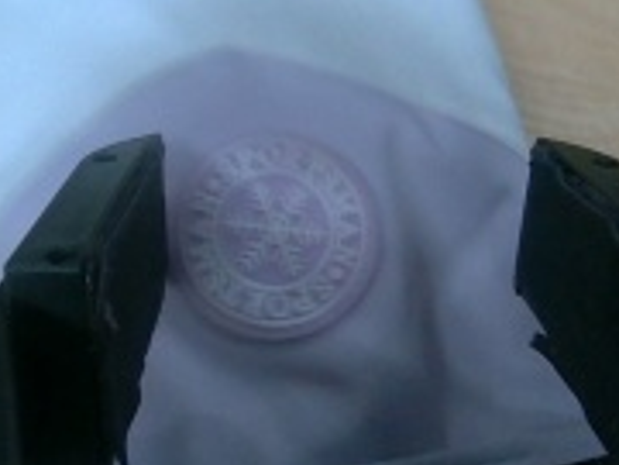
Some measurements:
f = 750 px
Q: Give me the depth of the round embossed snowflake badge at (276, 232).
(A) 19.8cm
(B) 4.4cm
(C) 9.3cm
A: (C)
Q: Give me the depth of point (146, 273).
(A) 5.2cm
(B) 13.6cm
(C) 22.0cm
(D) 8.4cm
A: (D)
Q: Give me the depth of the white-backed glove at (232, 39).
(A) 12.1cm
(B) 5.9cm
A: (A)
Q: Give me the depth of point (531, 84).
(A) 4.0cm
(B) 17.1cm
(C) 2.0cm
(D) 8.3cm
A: (B)
